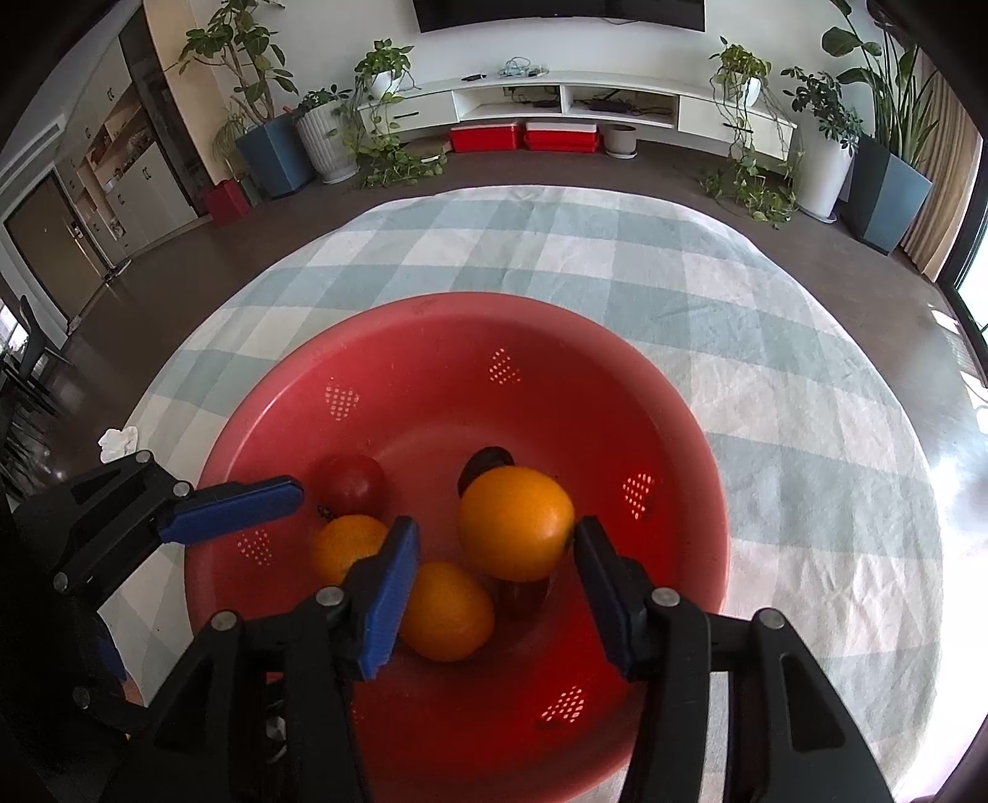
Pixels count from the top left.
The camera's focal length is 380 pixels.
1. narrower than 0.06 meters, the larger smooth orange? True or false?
true
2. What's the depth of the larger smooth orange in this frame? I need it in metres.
approx. 0.106 meters
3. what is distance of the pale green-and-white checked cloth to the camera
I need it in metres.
approx. 0.189 meters
